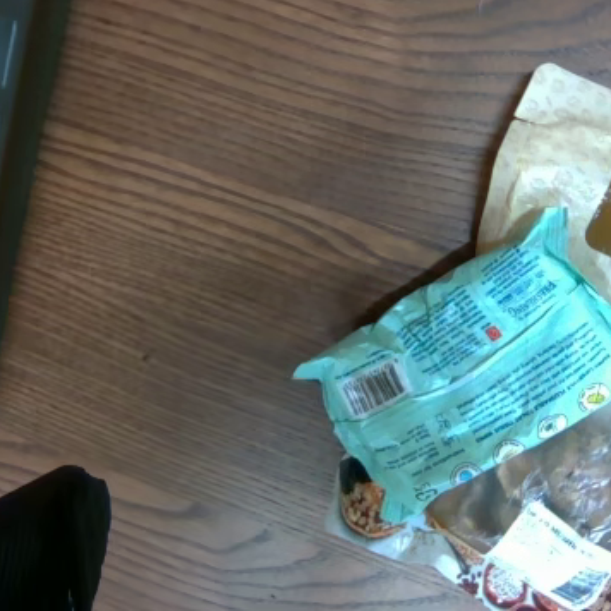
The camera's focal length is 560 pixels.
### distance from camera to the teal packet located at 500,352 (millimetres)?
The camera is 214 millimetres from the teal packet located at 500,352.

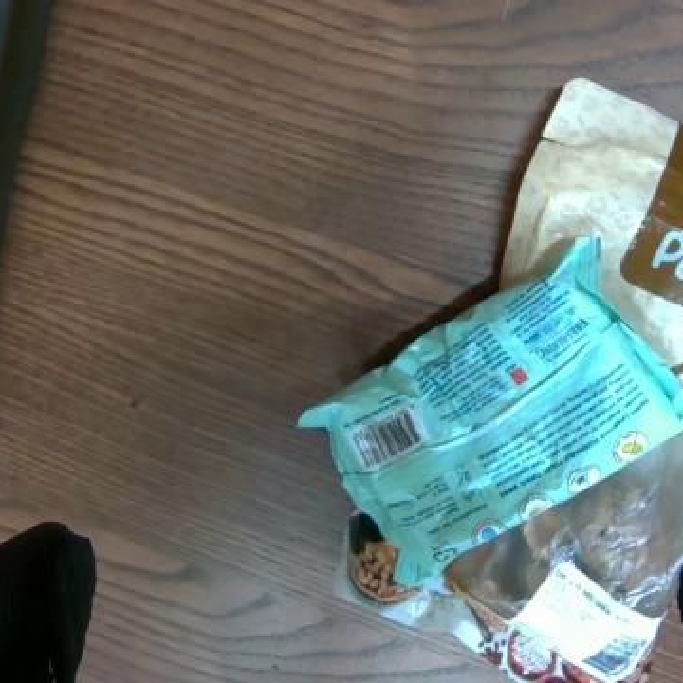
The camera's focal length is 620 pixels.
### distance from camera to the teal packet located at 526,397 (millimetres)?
The camera is 215 millimetres from the teal packet located at 526,397.

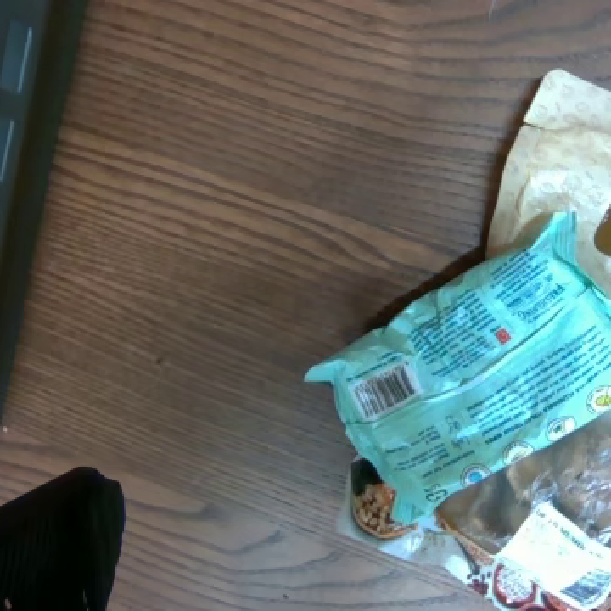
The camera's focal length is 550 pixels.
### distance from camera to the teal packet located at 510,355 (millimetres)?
The camera is 214 millimetres from the teal packet located at 510,355.

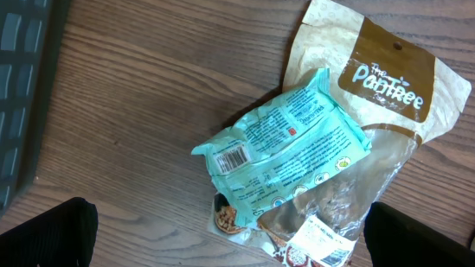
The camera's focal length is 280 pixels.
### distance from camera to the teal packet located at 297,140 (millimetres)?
The camera is 214 millimetres from the teal packet located at 297,140.

